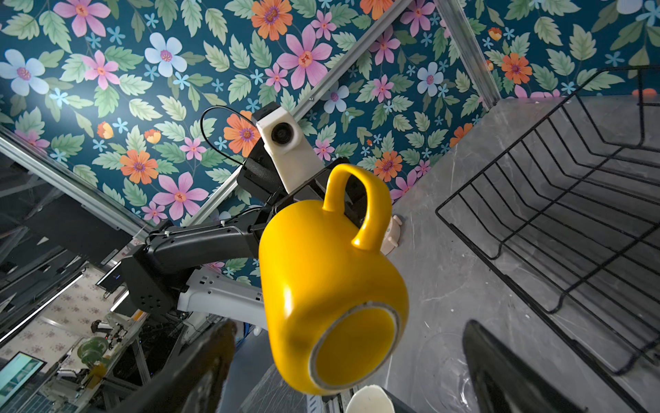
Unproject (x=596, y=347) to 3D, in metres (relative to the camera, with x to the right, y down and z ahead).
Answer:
(0.291, 0.162, 0.268)

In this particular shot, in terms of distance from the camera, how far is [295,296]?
0.350 ft

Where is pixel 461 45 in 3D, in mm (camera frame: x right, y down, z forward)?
(342, -424, 684)

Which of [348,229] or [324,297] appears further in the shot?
[348,229]

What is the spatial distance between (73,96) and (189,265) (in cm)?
55.5

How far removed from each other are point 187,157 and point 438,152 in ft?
2.56

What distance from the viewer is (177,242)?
353 millimetres

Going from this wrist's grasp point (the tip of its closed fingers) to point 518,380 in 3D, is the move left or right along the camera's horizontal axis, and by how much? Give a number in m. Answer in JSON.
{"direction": "right", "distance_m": 0.050}

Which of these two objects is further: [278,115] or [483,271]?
[483,271]

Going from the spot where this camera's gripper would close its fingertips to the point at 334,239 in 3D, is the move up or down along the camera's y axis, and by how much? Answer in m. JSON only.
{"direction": "up", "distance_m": 0.030}

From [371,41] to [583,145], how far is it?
20.50 inches

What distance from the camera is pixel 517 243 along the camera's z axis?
0.41m

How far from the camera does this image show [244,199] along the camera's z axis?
0.71 meters

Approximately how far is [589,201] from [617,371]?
0.23 meters

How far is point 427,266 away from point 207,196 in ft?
2.08

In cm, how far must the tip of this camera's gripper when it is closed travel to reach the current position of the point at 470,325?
5.0

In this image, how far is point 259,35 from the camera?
0.59 meters

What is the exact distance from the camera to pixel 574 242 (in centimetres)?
34.8

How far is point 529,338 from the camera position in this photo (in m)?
0.31

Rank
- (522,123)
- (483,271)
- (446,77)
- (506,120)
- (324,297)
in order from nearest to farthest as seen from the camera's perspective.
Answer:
(324,297) < (483,271) < (522,123) < (506,120) < (446,77)

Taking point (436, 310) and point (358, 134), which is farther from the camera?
point (358, 134)

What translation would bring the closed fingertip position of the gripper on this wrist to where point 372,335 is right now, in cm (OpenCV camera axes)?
(1.5, 1.4, 2.3)

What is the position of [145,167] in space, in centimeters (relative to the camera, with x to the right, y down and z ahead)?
(-55.0, -8.1, 63.4)

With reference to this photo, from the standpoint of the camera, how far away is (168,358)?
3009 millimetres

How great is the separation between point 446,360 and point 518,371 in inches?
14.59

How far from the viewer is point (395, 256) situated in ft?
1.93

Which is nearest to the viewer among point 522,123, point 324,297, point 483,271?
point 324,297
